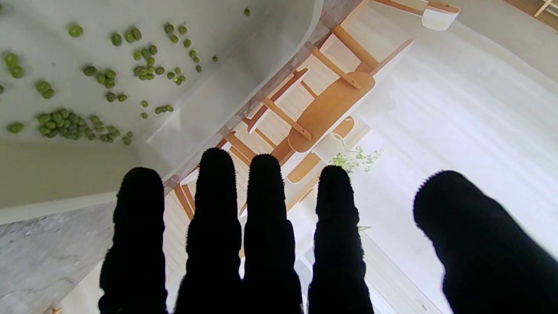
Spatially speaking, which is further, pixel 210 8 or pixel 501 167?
pixel 501 167

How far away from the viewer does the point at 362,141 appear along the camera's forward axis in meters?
0.450

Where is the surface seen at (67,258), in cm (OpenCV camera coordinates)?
(-29.2, 14.1, 37.4)

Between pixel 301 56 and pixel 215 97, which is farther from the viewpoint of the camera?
pixel 301 56

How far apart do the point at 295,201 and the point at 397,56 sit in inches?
11.73

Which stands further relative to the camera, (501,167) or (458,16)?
(458,16)

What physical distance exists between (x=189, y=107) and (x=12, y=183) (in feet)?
0.492

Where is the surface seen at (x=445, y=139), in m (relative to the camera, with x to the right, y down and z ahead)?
(0.253, -0.027, 0.420)

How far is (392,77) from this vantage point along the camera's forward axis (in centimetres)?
46.0

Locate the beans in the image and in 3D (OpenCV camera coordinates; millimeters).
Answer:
(74, 122), at (-130, -22, 173)

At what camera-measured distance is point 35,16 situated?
111 millimetres

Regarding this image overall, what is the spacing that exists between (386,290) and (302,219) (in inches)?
6.32

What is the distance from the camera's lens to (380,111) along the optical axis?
0.453 meters

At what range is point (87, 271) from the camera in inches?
20.04

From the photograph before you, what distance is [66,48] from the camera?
13.2cm

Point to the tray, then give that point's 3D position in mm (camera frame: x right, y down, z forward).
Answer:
[196,106], at (-79, -48, 264)

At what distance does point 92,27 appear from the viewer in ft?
0.440

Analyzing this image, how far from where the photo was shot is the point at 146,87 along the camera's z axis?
0.673ft

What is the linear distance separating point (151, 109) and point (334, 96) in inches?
12.81
